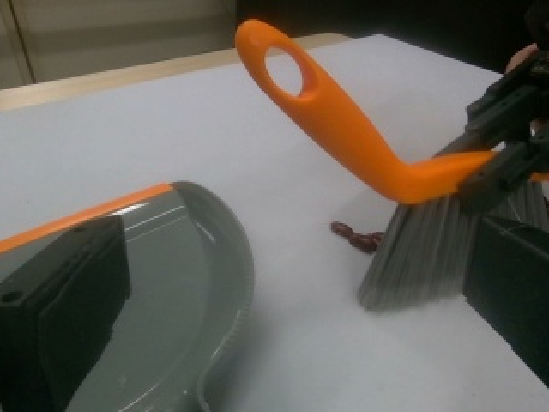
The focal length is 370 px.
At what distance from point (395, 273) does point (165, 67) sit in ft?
1.351

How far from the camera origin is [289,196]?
0.274m

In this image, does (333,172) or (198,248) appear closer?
(198,248)

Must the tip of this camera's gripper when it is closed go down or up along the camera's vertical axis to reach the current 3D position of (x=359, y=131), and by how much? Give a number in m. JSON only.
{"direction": "up", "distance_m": 0.040}

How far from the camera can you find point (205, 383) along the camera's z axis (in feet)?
0.530

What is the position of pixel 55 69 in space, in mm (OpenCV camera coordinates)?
(-786, -490, 1298)

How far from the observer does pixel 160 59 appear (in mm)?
1563

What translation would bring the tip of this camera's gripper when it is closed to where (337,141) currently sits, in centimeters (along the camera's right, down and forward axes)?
(2.2, -3.5, 4.9)

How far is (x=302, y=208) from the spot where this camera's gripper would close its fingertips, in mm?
152

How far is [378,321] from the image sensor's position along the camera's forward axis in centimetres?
19.9

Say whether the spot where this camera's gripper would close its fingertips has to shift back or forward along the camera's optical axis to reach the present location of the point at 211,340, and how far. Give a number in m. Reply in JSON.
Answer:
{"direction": "forward", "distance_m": 0.060}

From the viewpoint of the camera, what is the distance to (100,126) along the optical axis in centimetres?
31.9

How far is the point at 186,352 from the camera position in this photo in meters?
0.172

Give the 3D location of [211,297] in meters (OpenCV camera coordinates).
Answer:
(-0.033, 0.049, 0.197)

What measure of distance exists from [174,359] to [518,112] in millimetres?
235

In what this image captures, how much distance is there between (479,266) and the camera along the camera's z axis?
0.090 metres

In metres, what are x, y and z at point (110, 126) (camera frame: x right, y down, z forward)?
(-0.144, -0.070, 0.322)

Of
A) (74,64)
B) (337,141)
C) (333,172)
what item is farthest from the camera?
(74,64)

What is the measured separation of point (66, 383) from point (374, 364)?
153 mm

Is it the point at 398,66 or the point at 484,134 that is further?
the point at 398,66

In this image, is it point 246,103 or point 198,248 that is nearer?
point 198,248

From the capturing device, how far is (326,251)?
0.771 feet

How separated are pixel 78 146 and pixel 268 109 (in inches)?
7.28

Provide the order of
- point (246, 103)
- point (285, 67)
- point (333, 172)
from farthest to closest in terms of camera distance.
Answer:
point (285, 67) > point (246, 103) > point (333, 172)

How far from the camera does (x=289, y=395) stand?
0.163 meters

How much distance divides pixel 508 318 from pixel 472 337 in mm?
135

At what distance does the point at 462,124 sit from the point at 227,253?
1.056 ft
